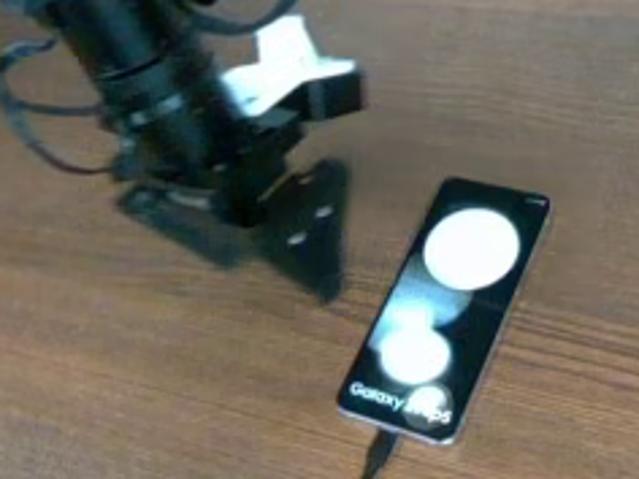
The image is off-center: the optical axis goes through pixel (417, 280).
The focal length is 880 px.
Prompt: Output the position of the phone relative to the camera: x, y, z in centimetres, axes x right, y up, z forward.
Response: 1.0, -2.9, 49.2

